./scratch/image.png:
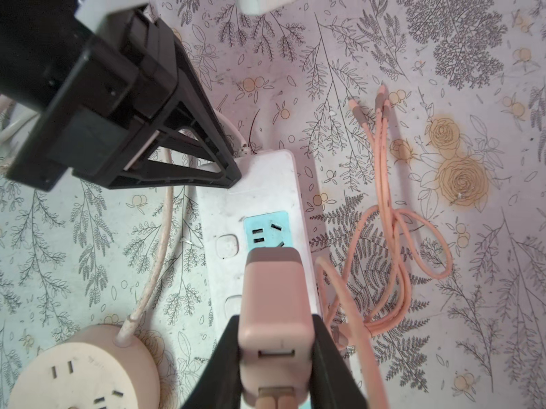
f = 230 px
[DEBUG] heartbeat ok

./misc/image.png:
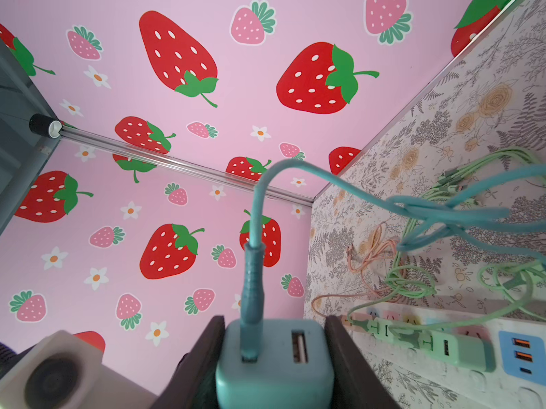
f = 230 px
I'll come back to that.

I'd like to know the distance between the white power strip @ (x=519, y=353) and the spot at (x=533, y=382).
2.0 centimetres

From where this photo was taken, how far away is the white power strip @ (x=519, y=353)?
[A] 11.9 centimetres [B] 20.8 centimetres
[B] 20.8 centimetres

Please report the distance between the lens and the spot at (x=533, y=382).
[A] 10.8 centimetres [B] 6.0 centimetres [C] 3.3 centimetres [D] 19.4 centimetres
[D] 19.4 centimetres

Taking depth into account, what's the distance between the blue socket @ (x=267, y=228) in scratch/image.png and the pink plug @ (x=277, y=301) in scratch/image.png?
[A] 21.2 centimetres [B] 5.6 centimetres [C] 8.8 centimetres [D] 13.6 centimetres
[C] 8.8 centimetres

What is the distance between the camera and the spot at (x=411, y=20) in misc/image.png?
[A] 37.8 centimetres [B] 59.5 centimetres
[A] 37.8 centimetres

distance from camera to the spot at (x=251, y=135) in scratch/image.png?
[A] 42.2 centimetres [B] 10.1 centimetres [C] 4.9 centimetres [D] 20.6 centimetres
[D] 20.6 centimetres

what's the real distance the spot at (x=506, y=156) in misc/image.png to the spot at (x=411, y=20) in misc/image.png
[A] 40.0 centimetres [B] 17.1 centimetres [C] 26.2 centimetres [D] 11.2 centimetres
[C] 26.2 centimetres

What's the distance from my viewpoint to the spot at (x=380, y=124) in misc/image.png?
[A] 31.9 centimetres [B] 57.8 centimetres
[B] 57.8 centimetres

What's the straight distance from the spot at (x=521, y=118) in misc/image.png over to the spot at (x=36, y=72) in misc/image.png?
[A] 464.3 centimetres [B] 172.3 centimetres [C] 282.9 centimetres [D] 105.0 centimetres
[D] 105.0 centimetres

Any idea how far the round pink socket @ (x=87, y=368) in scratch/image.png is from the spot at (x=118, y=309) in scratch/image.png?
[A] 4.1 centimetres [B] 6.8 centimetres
[A] 4.1 centimetres

